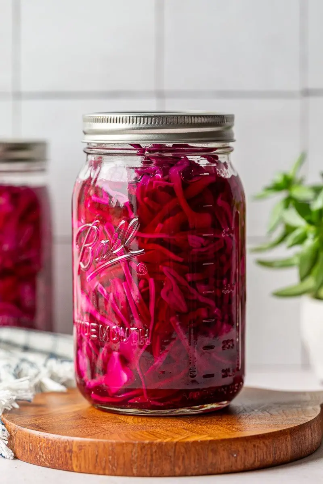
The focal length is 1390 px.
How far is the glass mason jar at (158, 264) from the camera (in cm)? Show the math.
Edge pixels: (160, 112), (158, 414)
Actual size ≈ 17.3 cm
Size in pixels = √((160 − 158)² + (414 − 112)²) = 302 px
Depth = focal length × actual size / size in pixels = 1390 × 17.3 / 302 = 79.6 cm
